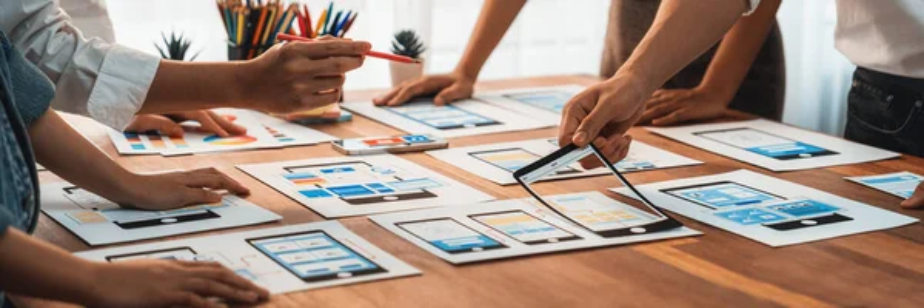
Question: Which is nearest the camera out of the ui design printout at (277, 256) and the red pen at (368, 53)?
Answer: ui design printout

Question: If you measured straight from the red pen at (368, 53) to the ui design printout at (277, 256) with a ruler, what would you get (m)? Number only.
Answer: 0.39

Question: Estimate how far pixel (912, 145) lies from pixel (869, 16) in the physical scene. Answer in m. Number only.
Answer: 0.17

Question: At what distance from the camera does pixel (439, 233) appear (m)? Number only.
Answer: 1.96

Question: If I'm looking through this camera, how far away is pixel (869, 16) (m)? Number only.
Answer: 2.45

Question: Q: distance between pixel (80, 56) and pixel (439, 233) (m)? Number only.
Answer: 0.48

Question: How far away does pixel (80, 56) sit from the point where this was shot (m)? Number only.
Answer: 2.16

Question: Pixel (912, 145) is how far from the camera (m)? Number only.
Answer: 2.46

